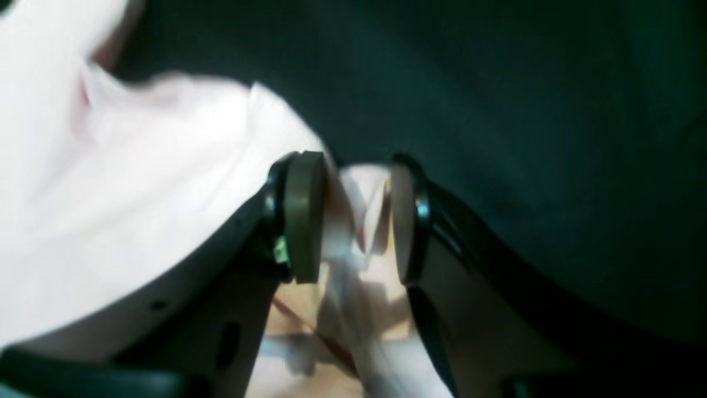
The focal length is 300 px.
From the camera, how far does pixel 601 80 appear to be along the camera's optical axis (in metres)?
0.154

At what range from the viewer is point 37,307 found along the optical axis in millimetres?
182

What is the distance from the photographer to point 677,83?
0.151 meters

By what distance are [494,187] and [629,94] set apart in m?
0.082

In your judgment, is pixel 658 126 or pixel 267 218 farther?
pixel 658 126

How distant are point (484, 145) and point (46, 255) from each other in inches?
10.42

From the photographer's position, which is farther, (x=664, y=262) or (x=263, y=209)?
(x=664, y=262)

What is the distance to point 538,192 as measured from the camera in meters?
0.160

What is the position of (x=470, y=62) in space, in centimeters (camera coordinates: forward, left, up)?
(15.9, -6.1, 7.2)

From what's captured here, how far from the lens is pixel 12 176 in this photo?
18.2 centimetres

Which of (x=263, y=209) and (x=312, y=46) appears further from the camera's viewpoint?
(x=312, y=46)

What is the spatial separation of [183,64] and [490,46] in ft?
0.560

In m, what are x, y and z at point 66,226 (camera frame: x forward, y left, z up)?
(0.179, 0.173, -0.016)

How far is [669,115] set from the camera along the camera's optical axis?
0.153 metres

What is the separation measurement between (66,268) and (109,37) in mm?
140

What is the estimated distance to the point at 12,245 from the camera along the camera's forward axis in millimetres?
182

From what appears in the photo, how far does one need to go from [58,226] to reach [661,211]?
0.339 m

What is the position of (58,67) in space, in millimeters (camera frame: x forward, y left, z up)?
(179, 178, 79)

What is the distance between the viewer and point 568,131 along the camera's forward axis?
0.157m

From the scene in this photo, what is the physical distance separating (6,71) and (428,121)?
0.259 m

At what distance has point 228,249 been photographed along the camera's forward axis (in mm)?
71
